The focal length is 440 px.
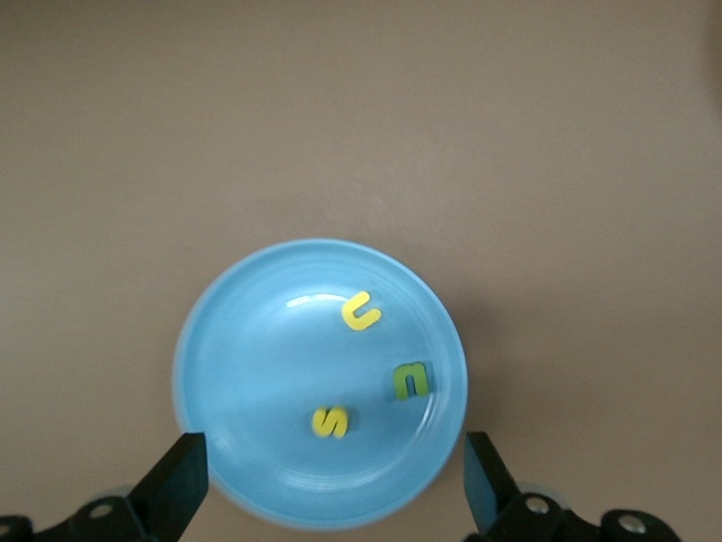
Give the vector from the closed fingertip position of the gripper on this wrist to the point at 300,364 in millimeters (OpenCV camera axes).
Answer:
(-36, 2, 152)

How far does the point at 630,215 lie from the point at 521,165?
8.6cm

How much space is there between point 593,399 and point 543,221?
0.443 feet

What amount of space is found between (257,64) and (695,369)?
1.275ft

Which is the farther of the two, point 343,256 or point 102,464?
point 102,464

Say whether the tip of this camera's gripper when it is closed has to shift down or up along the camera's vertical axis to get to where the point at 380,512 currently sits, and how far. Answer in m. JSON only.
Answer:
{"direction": "down", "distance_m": 0.101}

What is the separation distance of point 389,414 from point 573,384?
136 millimetres

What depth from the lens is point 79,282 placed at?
0.325 metres

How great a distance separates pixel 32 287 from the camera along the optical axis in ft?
1.068

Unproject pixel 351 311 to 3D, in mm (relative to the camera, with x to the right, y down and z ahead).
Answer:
(-9, 25, 310)

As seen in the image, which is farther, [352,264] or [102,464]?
[102,464]

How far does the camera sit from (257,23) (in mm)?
316

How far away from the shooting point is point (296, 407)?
317 millimetres

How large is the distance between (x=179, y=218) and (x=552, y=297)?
279 millimetres

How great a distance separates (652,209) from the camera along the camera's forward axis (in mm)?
313

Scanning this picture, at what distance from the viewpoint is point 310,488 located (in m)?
0.314

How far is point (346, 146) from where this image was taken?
0.317 m

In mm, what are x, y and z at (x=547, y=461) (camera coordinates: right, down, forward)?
(135, 137, 320)

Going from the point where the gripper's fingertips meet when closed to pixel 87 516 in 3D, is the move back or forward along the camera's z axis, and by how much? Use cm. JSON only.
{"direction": "back", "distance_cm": 6.4}

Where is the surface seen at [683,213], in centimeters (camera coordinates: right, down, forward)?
(23.0, -4.5, 31.2)

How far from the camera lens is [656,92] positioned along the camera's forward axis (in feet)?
1.018

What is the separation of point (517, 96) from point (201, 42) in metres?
0.233

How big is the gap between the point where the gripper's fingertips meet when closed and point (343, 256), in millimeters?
158

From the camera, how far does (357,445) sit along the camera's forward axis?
1.036 ft
